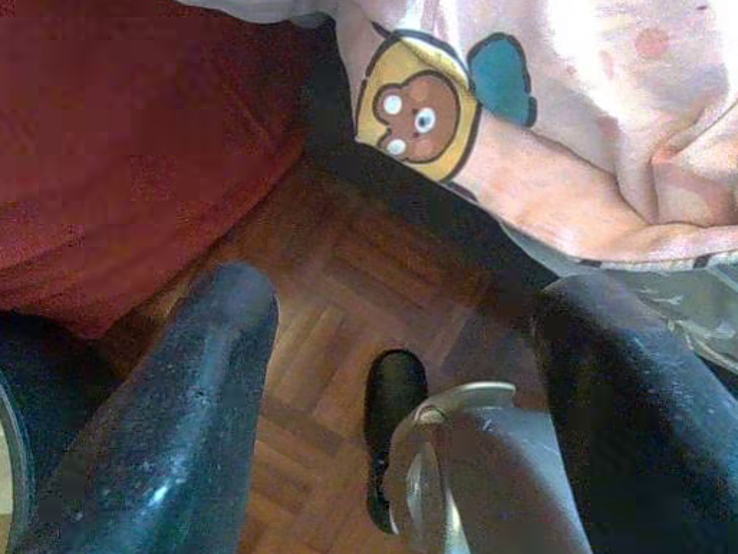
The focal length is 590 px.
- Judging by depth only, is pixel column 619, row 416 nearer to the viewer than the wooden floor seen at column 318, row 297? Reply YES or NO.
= YES
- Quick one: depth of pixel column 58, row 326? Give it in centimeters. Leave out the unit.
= 53.5
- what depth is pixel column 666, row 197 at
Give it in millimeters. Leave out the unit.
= 277
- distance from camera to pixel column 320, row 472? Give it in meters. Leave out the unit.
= 0.656
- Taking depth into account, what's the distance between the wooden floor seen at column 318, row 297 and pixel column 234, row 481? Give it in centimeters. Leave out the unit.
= 60.3
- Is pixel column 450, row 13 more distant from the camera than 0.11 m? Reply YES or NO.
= YES
